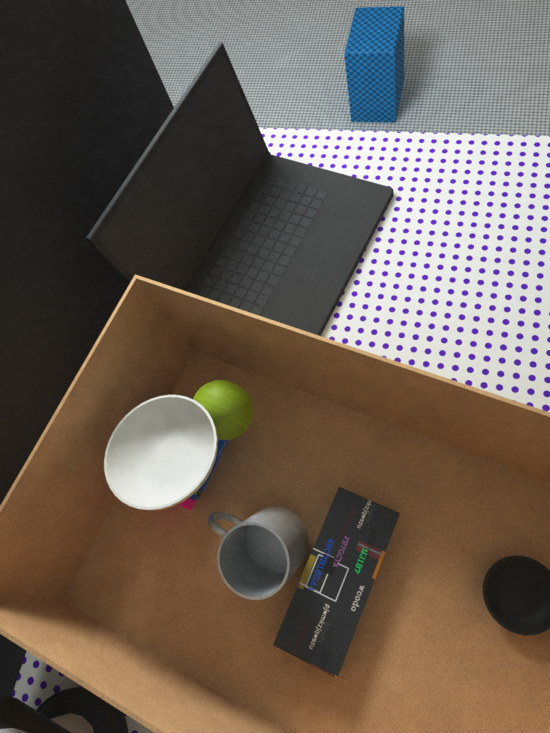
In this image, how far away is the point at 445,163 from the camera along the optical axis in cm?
94.2

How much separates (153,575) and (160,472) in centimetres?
17.6

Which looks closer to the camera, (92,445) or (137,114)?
(92,445)

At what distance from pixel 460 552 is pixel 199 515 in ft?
1.120

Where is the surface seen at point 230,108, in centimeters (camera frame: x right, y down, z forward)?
(-6.7, -38.9, 88.2)

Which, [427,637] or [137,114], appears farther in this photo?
[137,114]

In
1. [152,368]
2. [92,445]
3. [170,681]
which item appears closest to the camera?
[170,681]

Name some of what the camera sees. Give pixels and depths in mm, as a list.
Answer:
- bowl (518, 595): 682 mm
- box (336, 582): 693 mm

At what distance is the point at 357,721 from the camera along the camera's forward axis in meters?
0.670

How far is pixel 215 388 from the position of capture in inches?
27.79

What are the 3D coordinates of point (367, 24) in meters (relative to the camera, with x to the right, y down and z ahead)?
(0.272, -1.011, 1.729)

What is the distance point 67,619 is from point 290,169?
74.9 centimetres

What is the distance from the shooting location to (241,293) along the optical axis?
0.908 meters

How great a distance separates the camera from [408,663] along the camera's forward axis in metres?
0.682

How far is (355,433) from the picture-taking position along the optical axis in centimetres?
79.8

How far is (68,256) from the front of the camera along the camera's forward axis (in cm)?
83.2

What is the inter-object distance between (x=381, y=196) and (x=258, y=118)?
1.281 m

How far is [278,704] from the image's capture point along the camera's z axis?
69.2 centimetres
